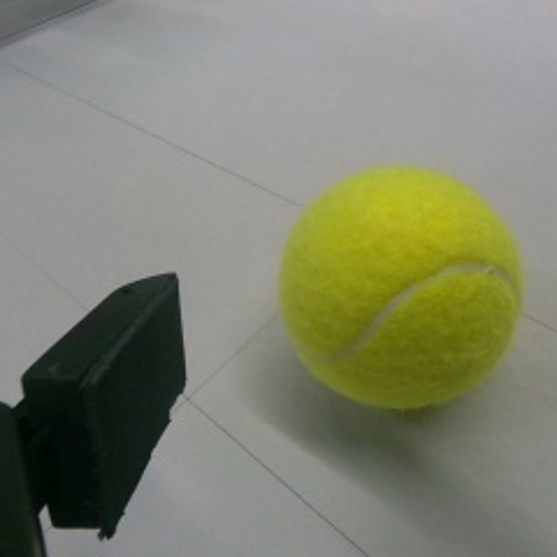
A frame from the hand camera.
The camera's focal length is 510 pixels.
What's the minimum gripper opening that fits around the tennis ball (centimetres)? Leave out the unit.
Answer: 6.1
